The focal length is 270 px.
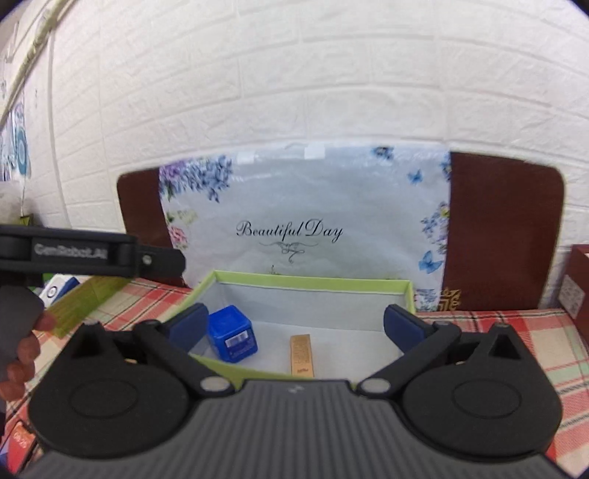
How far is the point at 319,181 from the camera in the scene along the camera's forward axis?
1.211ft

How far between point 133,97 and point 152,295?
1.349 feet

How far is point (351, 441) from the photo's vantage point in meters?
0.040

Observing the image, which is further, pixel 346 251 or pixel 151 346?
pixel 346 251

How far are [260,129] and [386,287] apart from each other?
0.940 feet

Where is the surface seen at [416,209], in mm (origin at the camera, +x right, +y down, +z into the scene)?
(163, -41, 341)

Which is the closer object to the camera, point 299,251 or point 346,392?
point 346,392

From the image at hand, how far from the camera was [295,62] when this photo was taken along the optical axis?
332 mm

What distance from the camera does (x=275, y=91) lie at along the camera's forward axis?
358 millimetres

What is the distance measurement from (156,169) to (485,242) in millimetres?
565

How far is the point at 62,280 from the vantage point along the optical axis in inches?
16.36

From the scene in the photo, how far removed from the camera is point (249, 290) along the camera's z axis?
377 millimetres

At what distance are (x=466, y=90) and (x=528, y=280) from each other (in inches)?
11.94

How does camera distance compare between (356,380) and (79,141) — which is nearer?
(356,380)

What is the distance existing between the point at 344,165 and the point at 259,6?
0.957ft

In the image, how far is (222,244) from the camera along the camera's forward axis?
45.6cm

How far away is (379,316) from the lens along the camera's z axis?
338 millimetres

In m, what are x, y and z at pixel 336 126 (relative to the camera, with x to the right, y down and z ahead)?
(0.056, -0.158, 0.354)

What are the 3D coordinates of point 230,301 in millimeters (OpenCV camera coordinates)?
(-98, 92, 397)

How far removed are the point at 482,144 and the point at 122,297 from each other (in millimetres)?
709

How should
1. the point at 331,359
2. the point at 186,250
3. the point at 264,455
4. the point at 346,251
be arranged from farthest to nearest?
1. the point at 186,250
2. the point at 346,251
3. the point at 331,359
4. the point at 264,455

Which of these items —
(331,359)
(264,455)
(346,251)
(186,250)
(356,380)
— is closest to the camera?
(264,455)

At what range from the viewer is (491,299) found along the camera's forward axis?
1.138 feet
